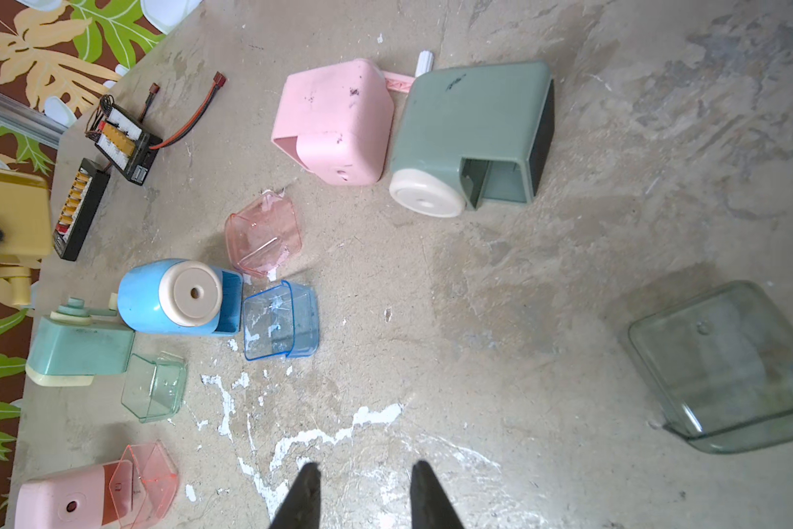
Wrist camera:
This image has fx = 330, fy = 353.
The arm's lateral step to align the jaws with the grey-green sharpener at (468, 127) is 5 centimeters right.
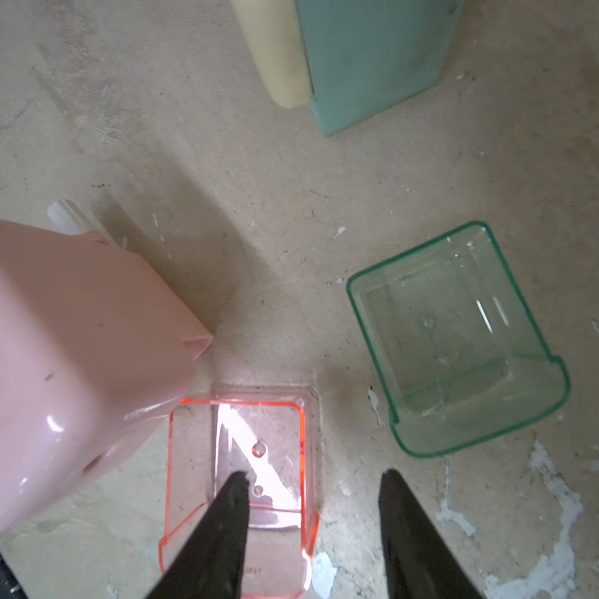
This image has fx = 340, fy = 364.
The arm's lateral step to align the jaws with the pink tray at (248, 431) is 3 centimeters left.
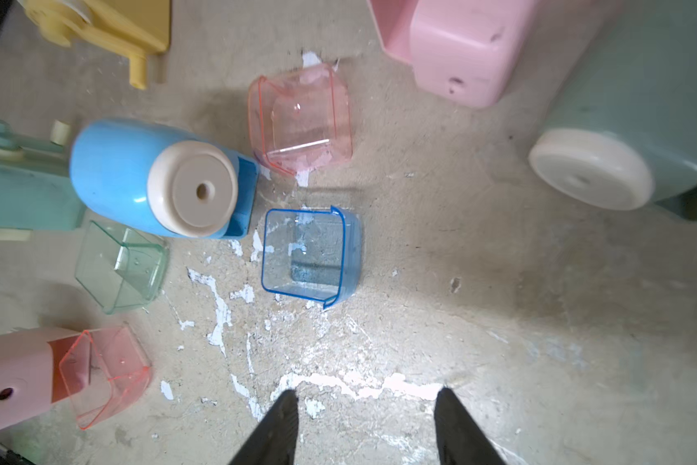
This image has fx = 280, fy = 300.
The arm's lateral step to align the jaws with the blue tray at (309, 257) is 4 centimeters left.
